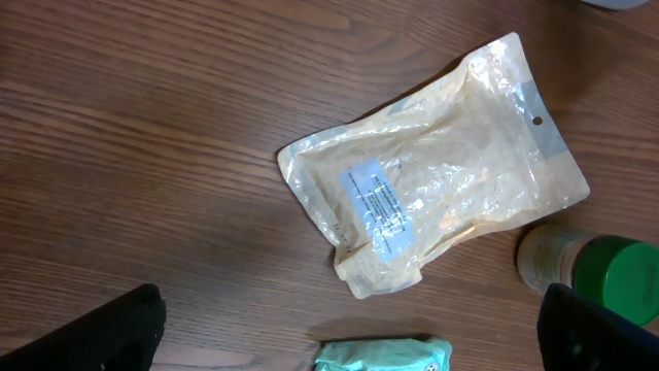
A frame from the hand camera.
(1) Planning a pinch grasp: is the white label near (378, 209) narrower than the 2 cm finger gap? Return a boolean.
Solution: False
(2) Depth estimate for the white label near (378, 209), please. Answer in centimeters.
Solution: 25.5 cm
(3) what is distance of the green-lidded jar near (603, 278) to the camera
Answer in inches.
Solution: 9.6 in
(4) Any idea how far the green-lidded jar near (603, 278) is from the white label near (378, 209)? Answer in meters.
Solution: 0.172 m
